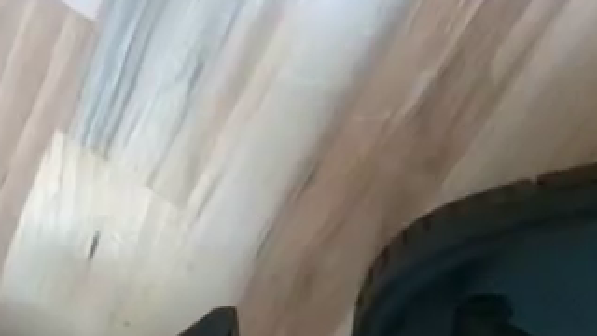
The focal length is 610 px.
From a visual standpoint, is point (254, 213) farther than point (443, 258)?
Yes

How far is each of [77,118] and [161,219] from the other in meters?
0.03

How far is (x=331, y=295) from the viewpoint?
0.479 feet

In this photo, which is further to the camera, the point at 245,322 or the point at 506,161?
the point at 245,322

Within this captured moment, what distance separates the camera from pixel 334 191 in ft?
0.46

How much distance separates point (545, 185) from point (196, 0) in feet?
0.27

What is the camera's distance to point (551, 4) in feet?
0.39

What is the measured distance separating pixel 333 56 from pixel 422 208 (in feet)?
0.13

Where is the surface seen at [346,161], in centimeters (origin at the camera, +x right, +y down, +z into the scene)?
(1.1, -0.1, 13.7)

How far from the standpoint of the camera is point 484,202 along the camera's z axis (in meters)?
0.12

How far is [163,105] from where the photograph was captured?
14.4cm

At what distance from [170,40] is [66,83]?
0.03 m

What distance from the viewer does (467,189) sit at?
0.13m

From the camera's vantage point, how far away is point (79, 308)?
0.542 feet

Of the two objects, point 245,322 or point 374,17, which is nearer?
point 374,17

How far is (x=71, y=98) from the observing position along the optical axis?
150 mm

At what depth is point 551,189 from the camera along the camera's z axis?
0.388 ft

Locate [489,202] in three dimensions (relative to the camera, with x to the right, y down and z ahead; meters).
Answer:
(0.039, 0.007, 0.122)

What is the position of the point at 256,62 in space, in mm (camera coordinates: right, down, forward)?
(-9, -23, 137)
